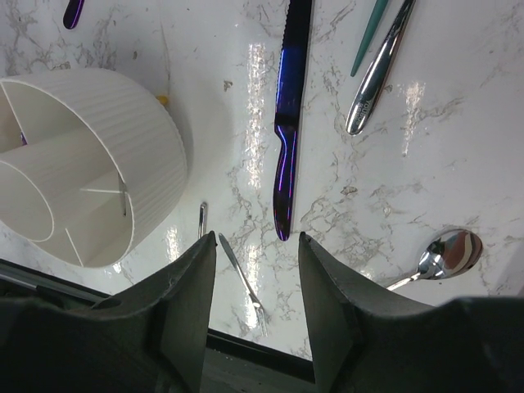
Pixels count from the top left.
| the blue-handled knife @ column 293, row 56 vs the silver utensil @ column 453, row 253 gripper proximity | the blue-handled knife |
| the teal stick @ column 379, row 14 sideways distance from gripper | right: 8 centimeters |
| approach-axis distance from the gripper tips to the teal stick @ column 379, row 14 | 13 centimeters |
